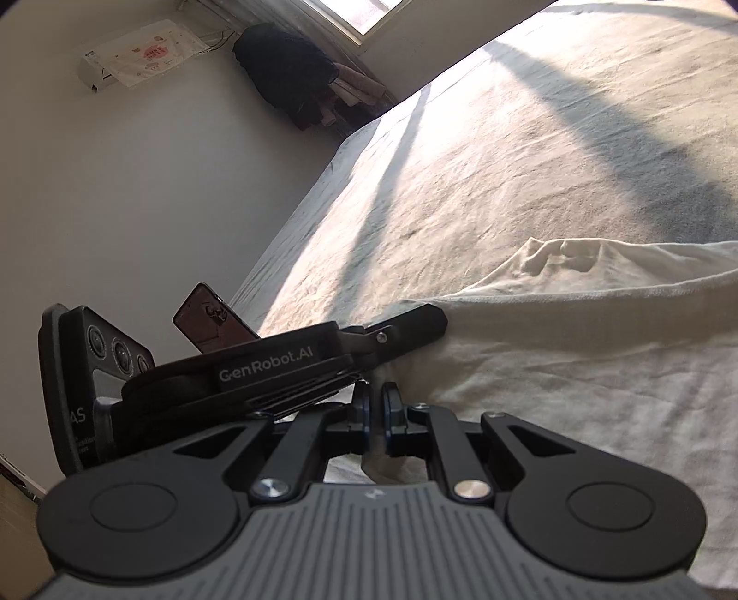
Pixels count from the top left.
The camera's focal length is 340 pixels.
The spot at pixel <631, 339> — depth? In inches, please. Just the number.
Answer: 4.5
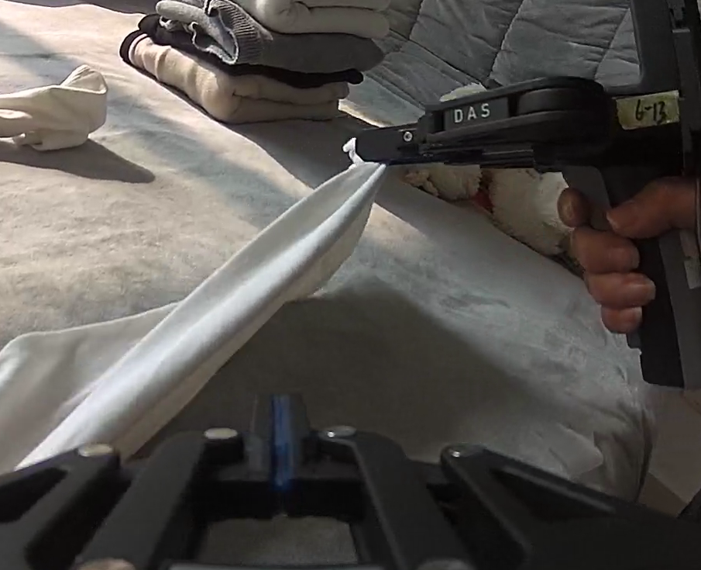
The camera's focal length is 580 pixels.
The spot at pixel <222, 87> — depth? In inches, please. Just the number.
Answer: 19.0
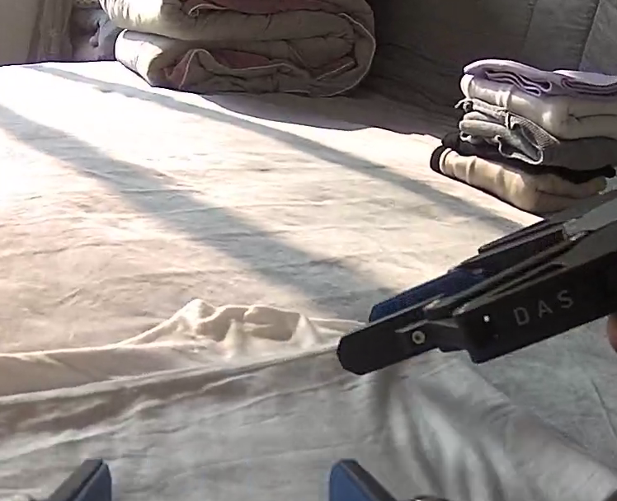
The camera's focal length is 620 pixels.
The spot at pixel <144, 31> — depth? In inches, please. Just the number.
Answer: 51.1
